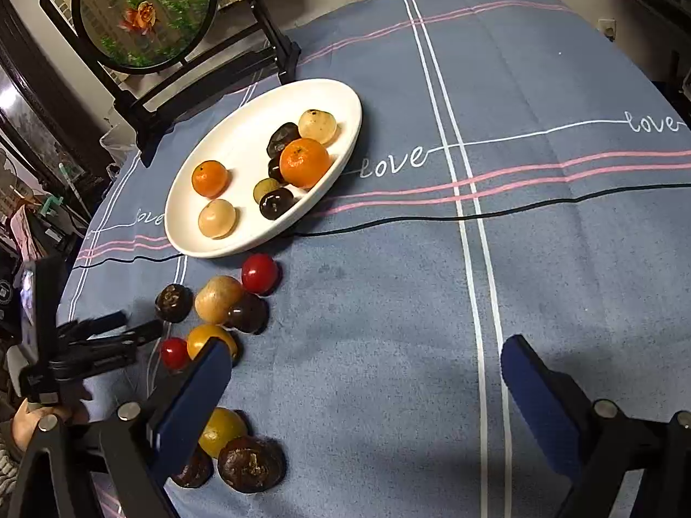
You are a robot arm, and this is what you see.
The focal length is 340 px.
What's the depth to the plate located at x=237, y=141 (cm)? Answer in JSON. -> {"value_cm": 40.8}
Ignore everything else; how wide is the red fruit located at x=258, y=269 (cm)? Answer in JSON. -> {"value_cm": 3.2}
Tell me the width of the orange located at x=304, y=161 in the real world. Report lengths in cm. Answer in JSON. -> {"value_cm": 4.5}
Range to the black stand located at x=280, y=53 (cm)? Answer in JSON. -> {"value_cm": 46.3}
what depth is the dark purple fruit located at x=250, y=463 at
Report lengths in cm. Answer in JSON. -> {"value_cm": 17.0}
